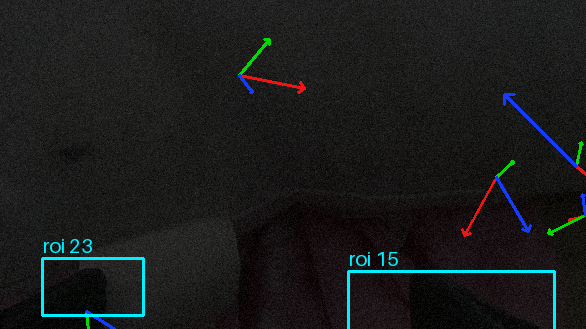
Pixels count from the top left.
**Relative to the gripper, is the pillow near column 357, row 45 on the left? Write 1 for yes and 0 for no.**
0

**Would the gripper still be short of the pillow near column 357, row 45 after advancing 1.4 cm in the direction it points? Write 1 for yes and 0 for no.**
1

